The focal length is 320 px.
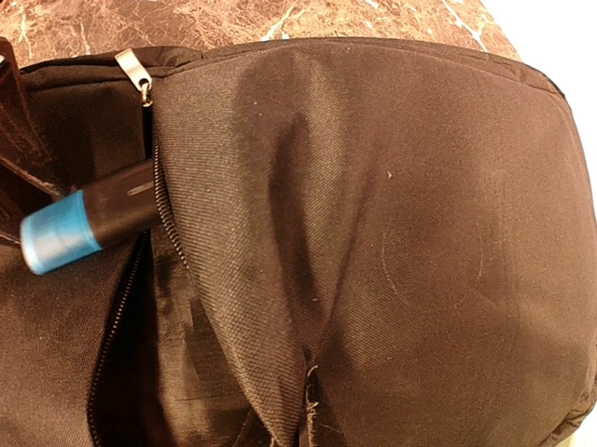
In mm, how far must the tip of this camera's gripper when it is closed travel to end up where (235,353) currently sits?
40

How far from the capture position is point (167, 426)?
95 mm

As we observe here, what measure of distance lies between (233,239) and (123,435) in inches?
3.54

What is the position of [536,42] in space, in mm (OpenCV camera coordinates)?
(358, -263, 314)

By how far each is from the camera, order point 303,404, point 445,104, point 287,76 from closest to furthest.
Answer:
point 303,404, point 287,76, point 445,104

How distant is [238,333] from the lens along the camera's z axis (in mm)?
65

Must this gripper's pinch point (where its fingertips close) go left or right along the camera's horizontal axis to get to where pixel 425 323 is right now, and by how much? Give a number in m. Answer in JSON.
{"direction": "right", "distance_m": 0.050}

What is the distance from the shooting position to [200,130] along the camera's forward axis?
0.276 ft

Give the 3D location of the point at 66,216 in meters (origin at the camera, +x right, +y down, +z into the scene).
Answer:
(-0.081, -0.003, 0.096)

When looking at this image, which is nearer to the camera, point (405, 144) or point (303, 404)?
point (303, 404)

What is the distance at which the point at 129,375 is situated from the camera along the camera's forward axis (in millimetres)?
96

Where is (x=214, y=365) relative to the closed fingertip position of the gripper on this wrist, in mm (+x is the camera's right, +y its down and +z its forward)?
(-27, -2, 8)

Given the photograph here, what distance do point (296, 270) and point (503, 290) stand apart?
0.095 m

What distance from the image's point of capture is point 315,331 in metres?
0.096

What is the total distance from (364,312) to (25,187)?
0.465ft

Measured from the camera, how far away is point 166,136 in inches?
3.44

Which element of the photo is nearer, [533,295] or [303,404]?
[303,404]

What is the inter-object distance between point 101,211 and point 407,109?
0.401ft

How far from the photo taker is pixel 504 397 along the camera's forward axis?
0.370 ft

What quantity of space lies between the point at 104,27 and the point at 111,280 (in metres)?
0.253

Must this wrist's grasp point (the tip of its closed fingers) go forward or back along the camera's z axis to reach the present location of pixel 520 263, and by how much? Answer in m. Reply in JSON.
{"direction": "forward", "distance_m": 0.026}

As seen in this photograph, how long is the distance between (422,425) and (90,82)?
198 millimetres

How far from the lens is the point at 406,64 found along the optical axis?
11.9cm

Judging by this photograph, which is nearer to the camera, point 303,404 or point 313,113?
point 303,404

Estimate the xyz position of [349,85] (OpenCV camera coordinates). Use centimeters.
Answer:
(2.2, -5.1, 10.9)

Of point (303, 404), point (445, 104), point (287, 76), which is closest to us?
point (303, 404)

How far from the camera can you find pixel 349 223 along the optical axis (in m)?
0.103
